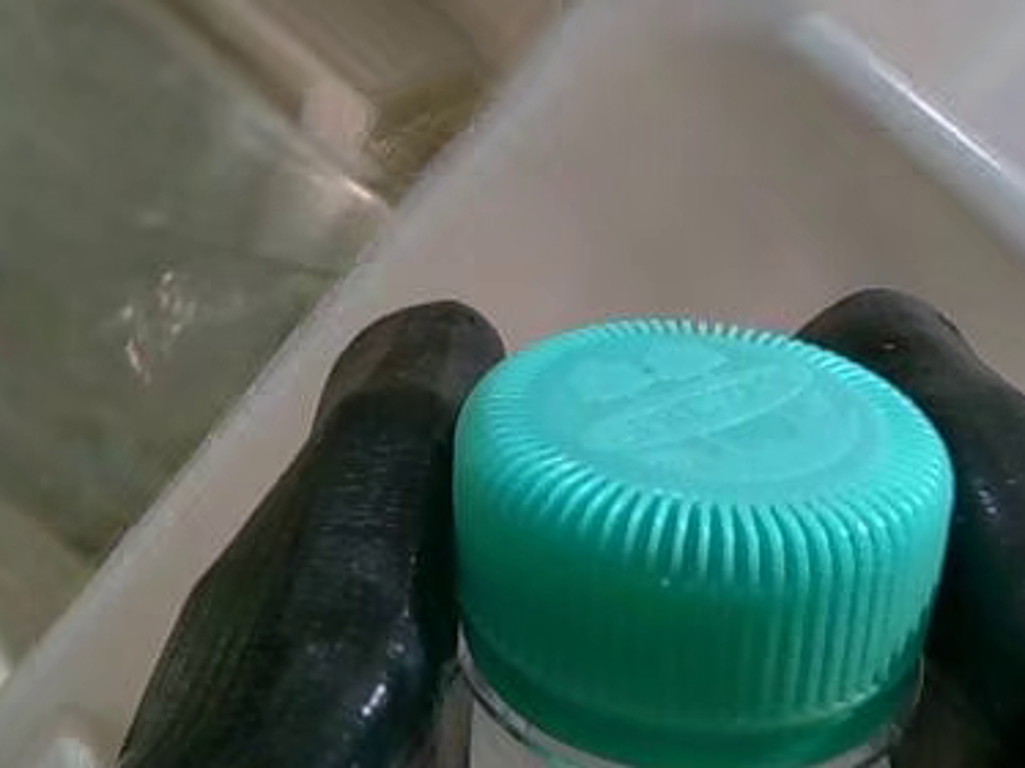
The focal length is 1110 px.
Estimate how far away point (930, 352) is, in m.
0.083
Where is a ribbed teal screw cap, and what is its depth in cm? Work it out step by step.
Position in the image: (705, 511)
Endpoints: (459, 523), (936, 576)
Size in pixels = sqrt((936 - 459)^2 + (576 - 523)^2) = 480 px
Actual size ≈ 2.7 cm
Depth = focal length * actual size / size in pixels = 1110 * 2.7 / 480 = 6.2 cm
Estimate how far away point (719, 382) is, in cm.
7.3
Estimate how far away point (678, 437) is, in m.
0.066
